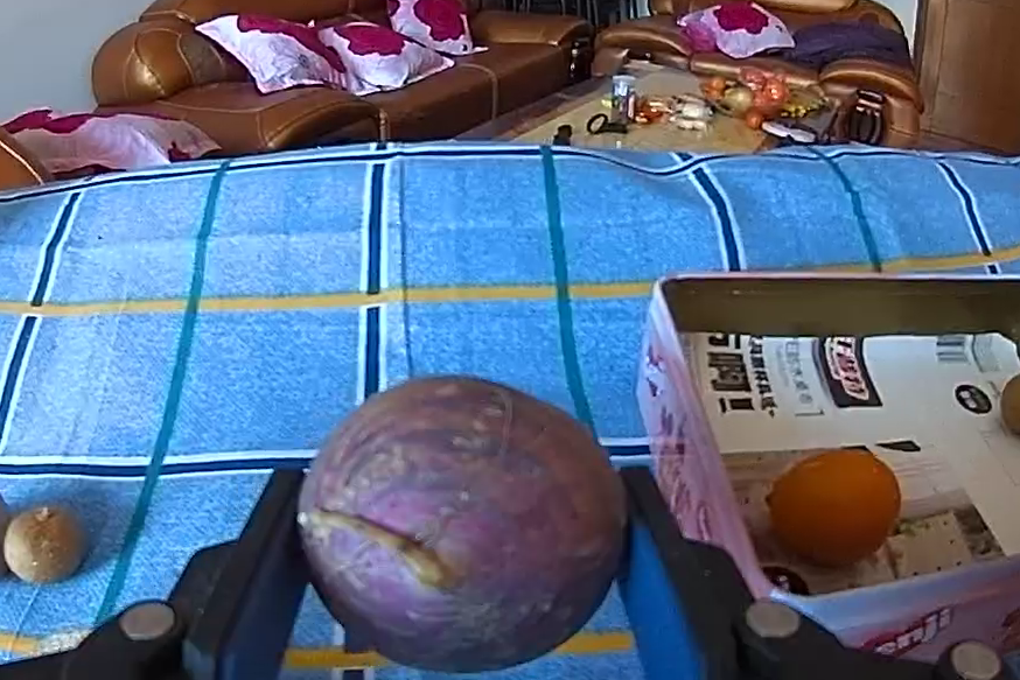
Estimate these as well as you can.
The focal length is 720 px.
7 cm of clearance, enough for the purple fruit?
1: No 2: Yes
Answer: 2: Yes
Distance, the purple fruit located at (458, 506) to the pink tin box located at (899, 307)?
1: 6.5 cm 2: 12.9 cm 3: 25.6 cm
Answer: 3: 25.6 cm
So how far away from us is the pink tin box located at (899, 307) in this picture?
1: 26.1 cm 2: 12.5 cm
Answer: 1: 26.1 cm
